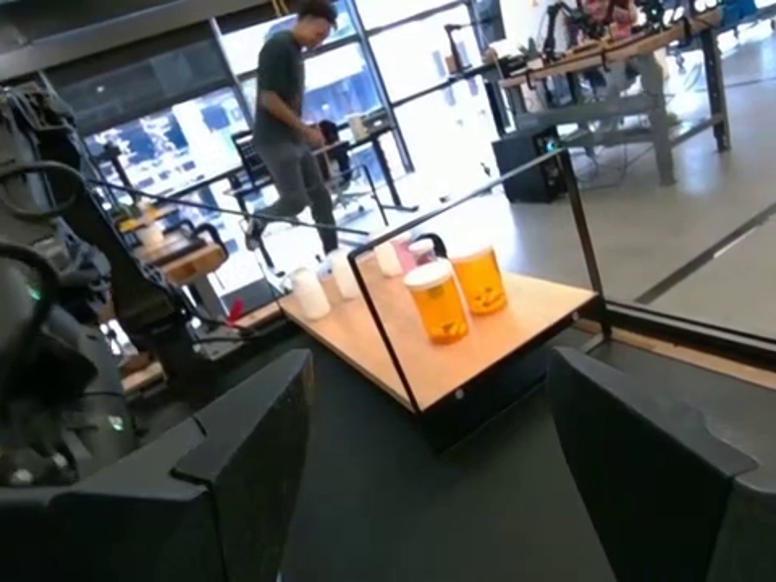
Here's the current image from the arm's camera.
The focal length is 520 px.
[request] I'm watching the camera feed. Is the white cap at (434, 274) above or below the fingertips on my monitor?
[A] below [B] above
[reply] [B] above
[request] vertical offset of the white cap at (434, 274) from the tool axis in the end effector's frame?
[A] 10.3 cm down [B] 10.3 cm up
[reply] [A] 10.3 cm down
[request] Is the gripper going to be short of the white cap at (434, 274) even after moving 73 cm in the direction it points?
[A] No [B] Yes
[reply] [A] No
